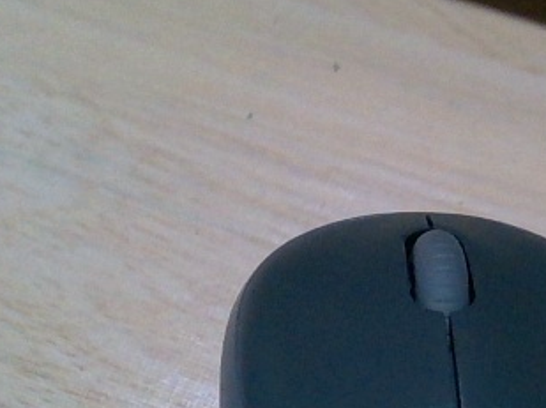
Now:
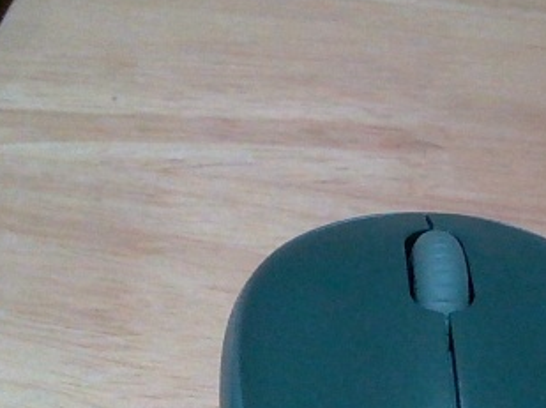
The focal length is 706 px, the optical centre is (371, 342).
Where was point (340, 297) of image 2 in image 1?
moved
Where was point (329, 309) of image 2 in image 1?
moved
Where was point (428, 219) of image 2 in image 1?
on the gripper
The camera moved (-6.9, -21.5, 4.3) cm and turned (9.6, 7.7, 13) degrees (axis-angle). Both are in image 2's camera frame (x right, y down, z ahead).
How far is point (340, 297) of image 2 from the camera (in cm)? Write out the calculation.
Same point in image 1: it moved, so can't triangulate
Depth ≈ 9.1 cm
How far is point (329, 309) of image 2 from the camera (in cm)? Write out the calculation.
Same point in image 1: it moved, so can't triangulate
Depth ≈ 9.0 cm
